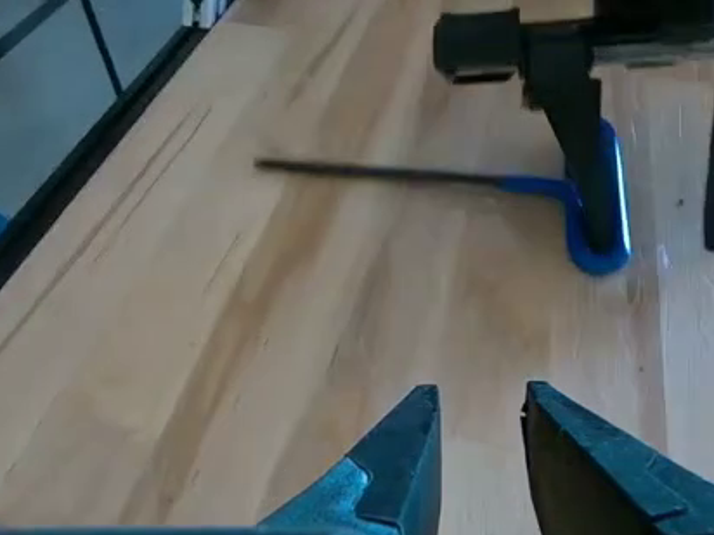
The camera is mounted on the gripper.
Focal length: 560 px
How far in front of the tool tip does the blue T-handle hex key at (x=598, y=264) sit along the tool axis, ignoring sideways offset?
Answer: 0.14 m forward.
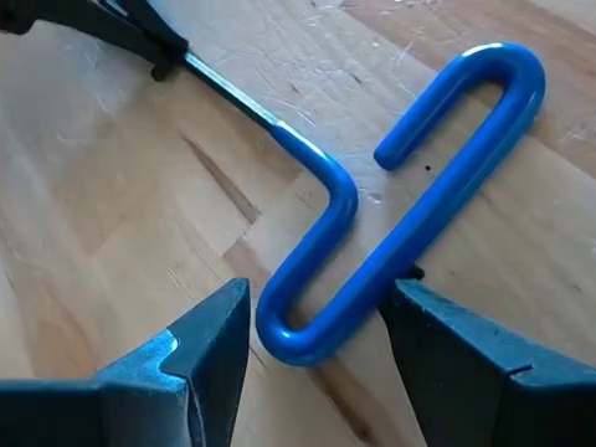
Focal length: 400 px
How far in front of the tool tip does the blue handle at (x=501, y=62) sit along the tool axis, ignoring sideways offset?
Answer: 0.01 m forward.
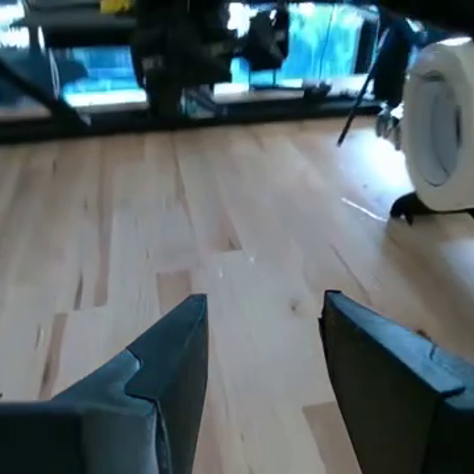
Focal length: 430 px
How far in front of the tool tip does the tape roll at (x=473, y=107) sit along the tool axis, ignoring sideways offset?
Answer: 0.17 m forward.
